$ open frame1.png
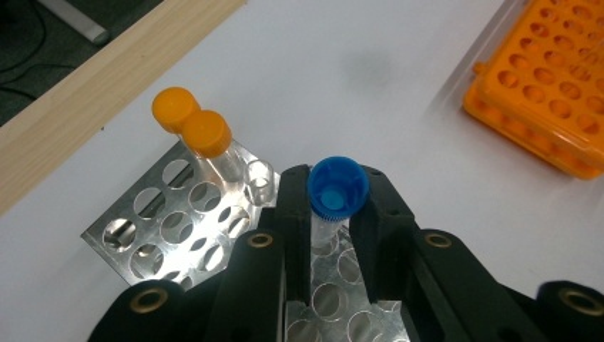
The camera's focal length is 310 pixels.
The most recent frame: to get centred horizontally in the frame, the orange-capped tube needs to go right.
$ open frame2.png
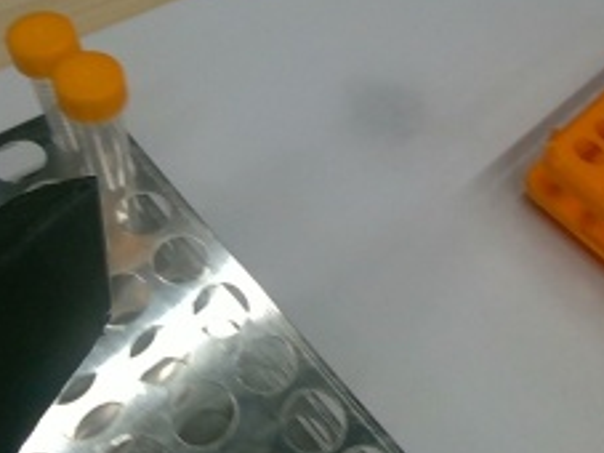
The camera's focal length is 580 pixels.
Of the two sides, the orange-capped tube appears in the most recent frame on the left.
